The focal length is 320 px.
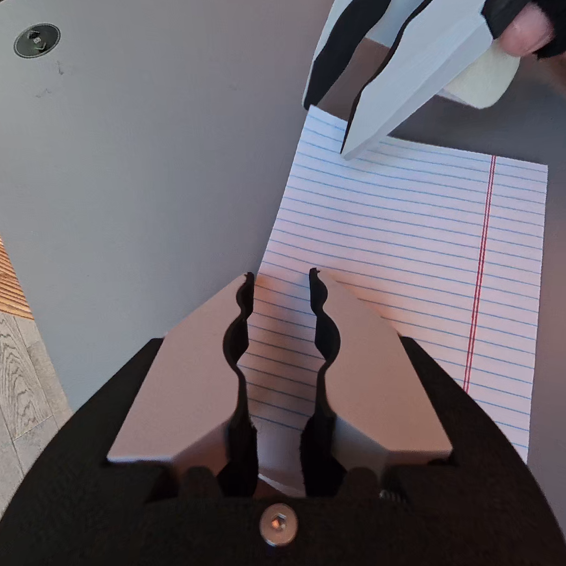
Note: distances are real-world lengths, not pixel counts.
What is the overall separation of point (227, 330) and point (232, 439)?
35 millimetres

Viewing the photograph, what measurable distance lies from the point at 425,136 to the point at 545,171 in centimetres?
6.3

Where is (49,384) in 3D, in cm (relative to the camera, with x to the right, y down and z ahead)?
(-88.9, 39.5, 119.0)

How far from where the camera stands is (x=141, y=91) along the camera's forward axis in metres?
0.220

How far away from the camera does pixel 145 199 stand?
189 millimetres

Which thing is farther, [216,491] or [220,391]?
[220,391]

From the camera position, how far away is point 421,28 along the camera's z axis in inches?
4.64

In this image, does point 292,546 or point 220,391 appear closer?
point 292,546

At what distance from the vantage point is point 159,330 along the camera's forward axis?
16.0cm

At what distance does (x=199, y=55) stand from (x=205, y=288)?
169mm

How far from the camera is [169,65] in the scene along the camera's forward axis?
227 mm

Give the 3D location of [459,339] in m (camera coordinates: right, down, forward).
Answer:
(0.080, 0.027, 0.142)

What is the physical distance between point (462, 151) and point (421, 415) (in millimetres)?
162

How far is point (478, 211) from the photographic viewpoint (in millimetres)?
163

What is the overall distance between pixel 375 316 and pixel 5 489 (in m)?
1.561

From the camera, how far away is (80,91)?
0.226 metres

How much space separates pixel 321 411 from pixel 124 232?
0.158 meters

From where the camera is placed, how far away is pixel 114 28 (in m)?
0.246

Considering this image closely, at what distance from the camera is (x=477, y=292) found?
149 millimetres

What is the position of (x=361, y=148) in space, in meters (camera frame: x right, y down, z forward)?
(0.036, -0.060, 0.150)

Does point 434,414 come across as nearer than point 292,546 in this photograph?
No
